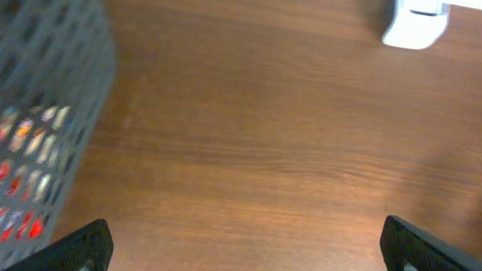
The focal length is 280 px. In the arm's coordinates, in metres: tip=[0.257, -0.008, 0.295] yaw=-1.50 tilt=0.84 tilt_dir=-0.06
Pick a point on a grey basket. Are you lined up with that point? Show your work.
Grey basket: at (25, 19)
Spot straight below the gripper: (213, 241)
Error right in the picture ≈ -0.151 m
Error up in the picture ≈ 0.145 m
Picture right, in the arm's axes = (cos(yaw), sin(yaw)) = (cos(-1.50), sin(-1.50)) = (0.071, -0.997)
Picture up, in the arm's axes = (-sin(yaw), cos(yaw)) = (0.997, 0.071)
Move = error right * picture right + error up * picture up = -0.151 * (0.071, -0.997) + 0.145 * (0.997, 0.071) = (0.134, 0.161) m
Goal = tip + move = (0.257, -0.008) + (0.134, 0.161) = (0.391, 0.153) m
Distance to move = sqrt(0.134^2 + 0.161^2) = 0.209 m
Lined up (within 0.02 m)? 0.209 >= 0.02, so no
